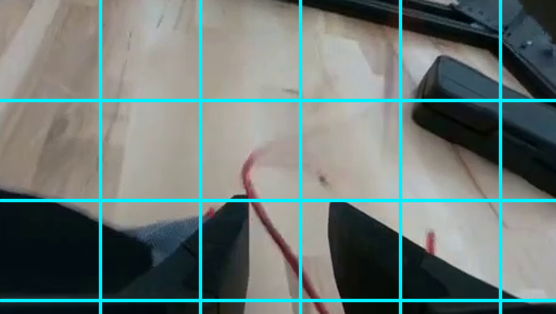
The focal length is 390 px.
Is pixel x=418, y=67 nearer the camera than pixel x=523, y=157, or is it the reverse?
pixel x=523, y=157
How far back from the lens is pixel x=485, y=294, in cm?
roughly 6.3 cm
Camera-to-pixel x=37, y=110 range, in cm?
roughly 22.7 cm
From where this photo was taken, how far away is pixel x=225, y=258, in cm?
roughly 7.0 cm
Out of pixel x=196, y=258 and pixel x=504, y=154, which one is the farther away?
pixel x=504, y=154
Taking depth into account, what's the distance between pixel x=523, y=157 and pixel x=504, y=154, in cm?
roughly 1.4 cm
